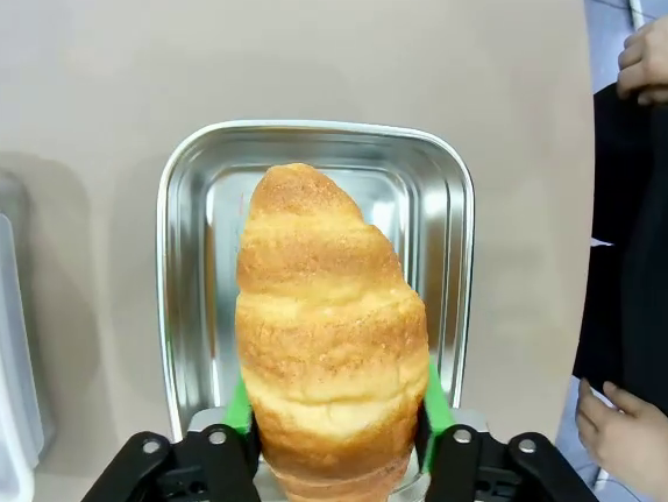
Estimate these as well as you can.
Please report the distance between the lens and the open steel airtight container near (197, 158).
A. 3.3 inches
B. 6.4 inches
B.
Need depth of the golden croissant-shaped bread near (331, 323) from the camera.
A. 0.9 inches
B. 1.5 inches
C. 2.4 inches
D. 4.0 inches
D.
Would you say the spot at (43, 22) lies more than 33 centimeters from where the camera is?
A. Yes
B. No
B.
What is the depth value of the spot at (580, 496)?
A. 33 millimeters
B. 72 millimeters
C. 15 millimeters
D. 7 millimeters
B.
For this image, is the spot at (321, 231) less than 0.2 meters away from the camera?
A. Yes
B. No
A.
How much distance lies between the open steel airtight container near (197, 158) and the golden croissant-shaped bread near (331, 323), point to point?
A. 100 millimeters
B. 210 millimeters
A.
